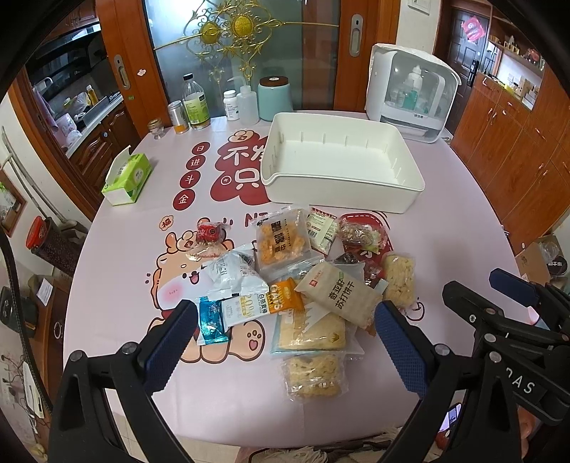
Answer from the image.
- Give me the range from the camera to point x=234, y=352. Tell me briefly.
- The distance between the lens and point x=234, y=352 is 0.287 metres.
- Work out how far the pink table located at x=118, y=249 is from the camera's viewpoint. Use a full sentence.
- From the viewpoint of this photo, the pink table located at x=118, y=249 is 0.384 metres away.
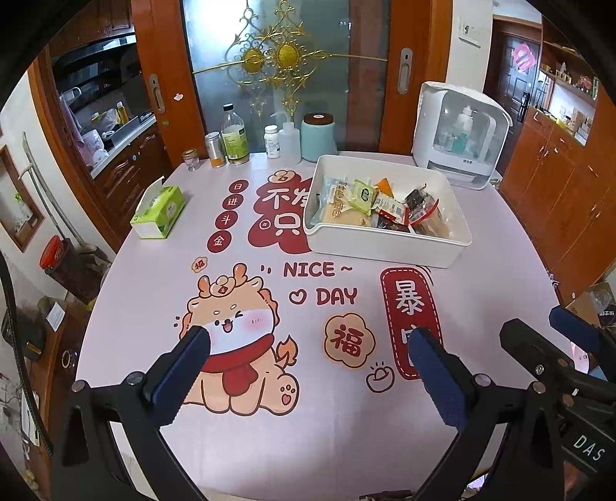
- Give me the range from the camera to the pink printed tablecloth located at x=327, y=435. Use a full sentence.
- The distance between the lens and the pink printed tablecloth located at x=327, y=435 is 0.258 metres.
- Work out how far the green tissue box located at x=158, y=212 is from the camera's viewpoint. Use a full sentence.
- From the viewpoint of this photo, the green tissue box located at x=158, y=212 is 0.456 metres away.
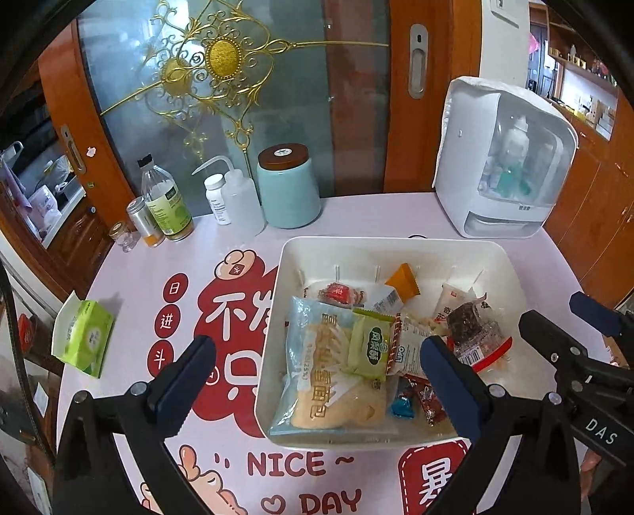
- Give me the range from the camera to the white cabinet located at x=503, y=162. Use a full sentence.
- The distance between the lens and the white cabinet located at x=503, y=162 is 0.279 metres.
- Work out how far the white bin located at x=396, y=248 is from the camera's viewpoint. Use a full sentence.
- From the viewpoint of this photo, the white bin located at x=396, y=248 is 0.306 metres away.
